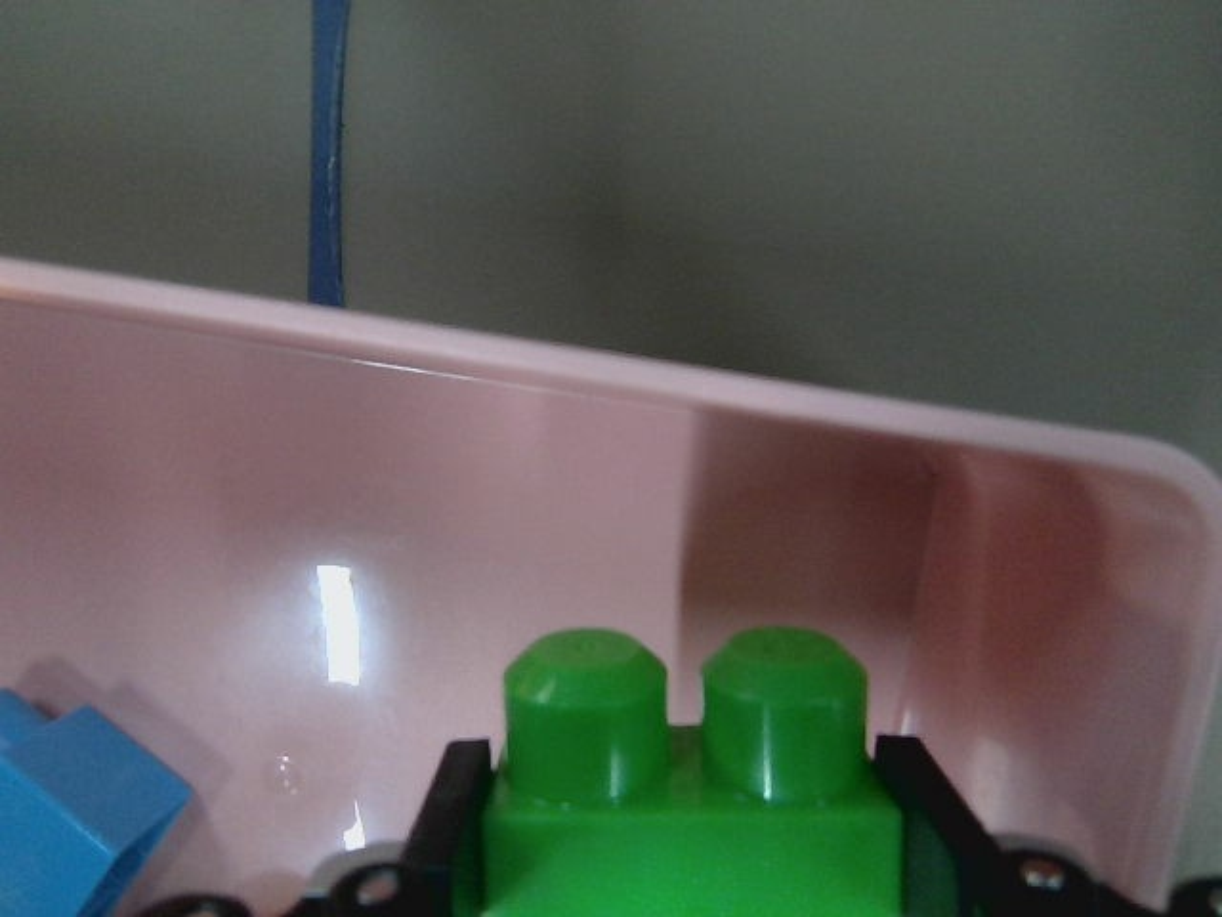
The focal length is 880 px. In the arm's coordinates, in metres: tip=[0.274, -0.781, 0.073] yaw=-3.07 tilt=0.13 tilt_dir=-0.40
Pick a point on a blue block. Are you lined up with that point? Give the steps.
Blue block: pixel (90, 801)
Spot straight below the gripper: (682, 784)
Offset right in the image ~ -0.145 m
Offset up in the image ~ -0.025 m
Image right, in the arm's axes = (cos(yaw), sin(yaw)) = (cos(-3.07), sin(-3.07)) = (-0.997, -0.072)
Image up, in the arm's axes = (-sin(yaw), cos(yaw)) = (0.072, -0.997)
Move = offset right * image right + offset up * image up = -0.145 * (-0.997, -0.072) + (-0.025) * (0.072, -0.997) = (0.143, 0.035) m
Goal = tip + move = (0.274, -0.781) + (0.143, 0.035) = (0.417, -0.746) m
Distance to move = sqrt(0.143**2 + 0.035**2) = 0.147 m
Lined up (within 0.02 m)? 0.147 >= 0.02, so no
